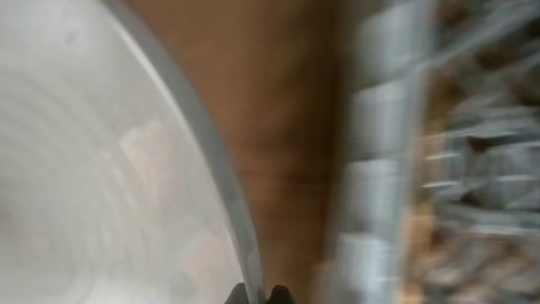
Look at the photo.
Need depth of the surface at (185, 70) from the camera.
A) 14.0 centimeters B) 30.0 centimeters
B) 30.0 centimeters
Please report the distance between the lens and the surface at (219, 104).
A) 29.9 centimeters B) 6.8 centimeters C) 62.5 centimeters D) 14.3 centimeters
A) 29.9 centimeters
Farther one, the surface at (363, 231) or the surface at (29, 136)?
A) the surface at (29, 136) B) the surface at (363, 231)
B) the surface at (363, 231)
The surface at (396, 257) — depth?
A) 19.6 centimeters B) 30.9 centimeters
A) 19.6 centimeters
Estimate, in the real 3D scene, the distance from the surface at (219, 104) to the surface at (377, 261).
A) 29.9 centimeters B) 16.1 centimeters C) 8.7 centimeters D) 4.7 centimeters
B) 16.1 centimeters
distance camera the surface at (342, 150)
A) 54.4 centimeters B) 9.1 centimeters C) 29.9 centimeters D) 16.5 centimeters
C) 29.9 centimeters
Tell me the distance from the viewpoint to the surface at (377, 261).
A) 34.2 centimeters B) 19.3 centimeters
B) 19.3 centimeters
